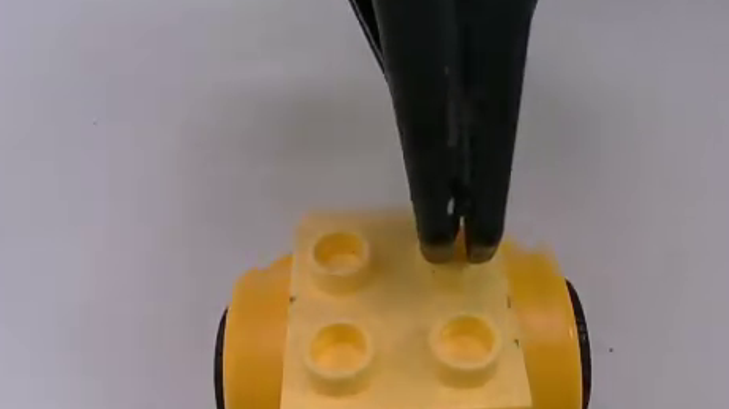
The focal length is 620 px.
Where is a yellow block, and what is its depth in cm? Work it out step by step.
Position in the image: (400, 338)
Edge pixels: (289, 324), (510, 309)
Size in pixels = √((510 − 289)² + (324 − 309)²) = 222 px
True size ≈ 3.2 cm
Distance = focal length × true size / size in pixels = 620 × 3.2 / 222 = 8.9 cm
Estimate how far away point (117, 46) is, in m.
0.215
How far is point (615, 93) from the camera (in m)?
0.188
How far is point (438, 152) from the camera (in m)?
0.071
